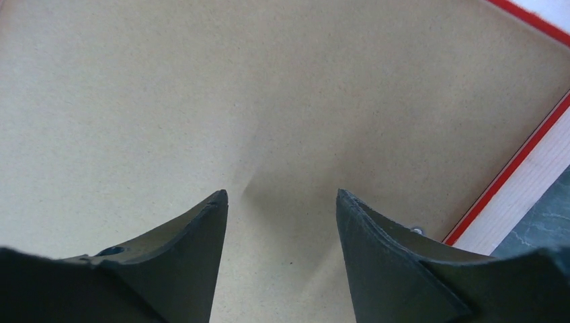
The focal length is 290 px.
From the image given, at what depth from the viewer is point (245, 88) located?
16.3 cm

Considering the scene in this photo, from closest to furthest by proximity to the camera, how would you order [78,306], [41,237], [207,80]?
[78,306]
[207,80]
[41,237]

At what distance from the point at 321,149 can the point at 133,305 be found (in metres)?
0.12

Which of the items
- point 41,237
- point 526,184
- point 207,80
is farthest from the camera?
point 41,237

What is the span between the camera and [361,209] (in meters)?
0.11

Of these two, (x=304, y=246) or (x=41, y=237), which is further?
(x=41, y=237)

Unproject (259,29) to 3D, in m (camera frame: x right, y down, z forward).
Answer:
(-0.013, -0.073, 0.160)

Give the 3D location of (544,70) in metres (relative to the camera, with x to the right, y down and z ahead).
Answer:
(0.126, -0.044, 0.139)

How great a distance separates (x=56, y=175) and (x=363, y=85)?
0.664ft

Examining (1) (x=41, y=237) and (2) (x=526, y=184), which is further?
(1) (x=41, y=237)

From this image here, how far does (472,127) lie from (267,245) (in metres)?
0.13

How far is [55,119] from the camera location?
0.613ft

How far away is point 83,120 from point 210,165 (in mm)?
90

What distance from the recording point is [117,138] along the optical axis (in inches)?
7.08

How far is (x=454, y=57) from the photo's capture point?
14.5 centimetres

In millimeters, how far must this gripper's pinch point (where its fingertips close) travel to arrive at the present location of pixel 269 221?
26

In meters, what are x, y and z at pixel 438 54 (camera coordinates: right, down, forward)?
(0.079, -0.055, 0.146)

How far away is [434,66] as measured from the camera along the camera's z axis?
147 millimetres

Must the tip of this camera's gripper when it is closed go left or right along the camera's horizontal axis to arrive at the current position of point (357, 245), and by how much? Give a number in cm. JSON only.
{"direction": "right", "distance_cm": 2.8}

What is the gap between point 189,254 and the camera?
0.09m

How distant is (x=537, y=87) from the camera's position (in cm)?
14.0

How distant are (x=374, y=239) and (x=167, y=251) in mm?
58

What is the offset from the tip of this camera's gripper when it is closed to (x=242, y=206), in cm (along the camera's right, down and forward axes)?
(-2.3, 0.8, 2.0)

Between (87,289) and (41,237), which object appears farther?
(41,237)

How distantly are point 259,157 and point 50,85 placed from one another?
0.478 feet

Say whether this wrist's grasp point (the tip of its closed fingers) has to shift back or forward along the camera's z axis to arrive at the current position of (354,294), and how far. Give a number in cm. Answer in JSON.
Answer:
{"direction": "back", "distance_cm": 3.8}

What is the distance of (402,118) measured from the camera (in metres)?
0.15
